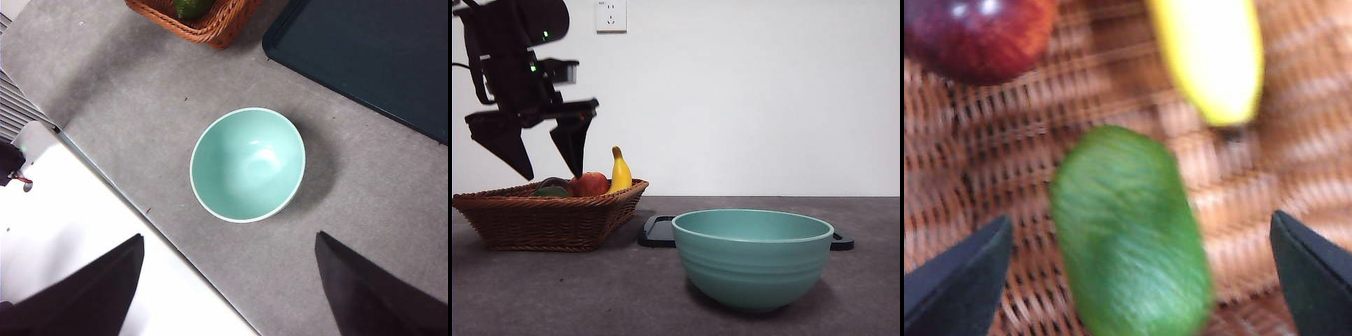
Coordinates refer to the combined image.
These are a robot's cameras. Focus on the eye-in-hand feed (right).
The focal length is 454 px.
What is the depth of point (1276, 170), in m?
0.203
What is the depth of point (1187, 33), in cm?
17.5
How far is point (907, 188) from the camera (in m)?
0.170
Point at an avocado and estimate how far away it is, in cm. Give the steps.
Position in the image: (1130, 245)
Opposite edges: (1063, 261), (1197, 224)
Size in pixels = √((1197 − 1063)² + (261 − 224)²) = 139 px
Physical size ≈ 4.8 cm
Depth = focal length × physical size ÷ size in pixels = 454 × 4.8 ÷ 139 = 15.7 cm
